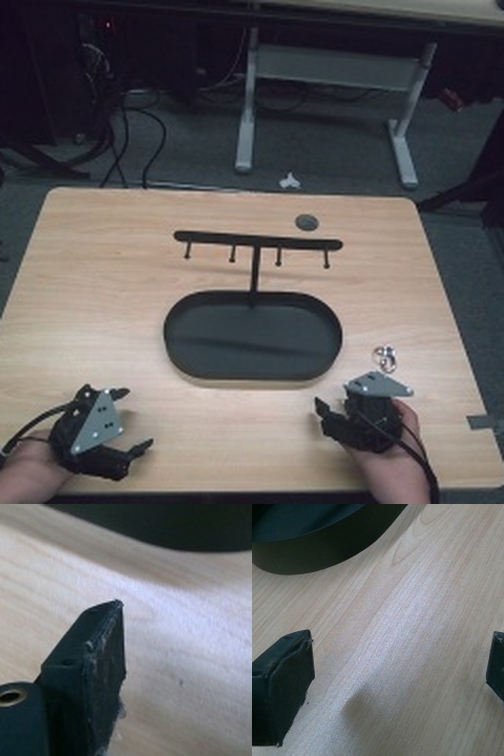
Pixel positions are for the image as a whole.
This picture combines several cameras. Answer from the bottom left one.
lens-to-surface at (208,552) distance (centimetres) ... 13.7
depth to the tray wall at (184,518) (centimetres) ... 12.2
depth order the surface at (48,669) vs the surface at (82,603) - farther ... surface at (82,603)
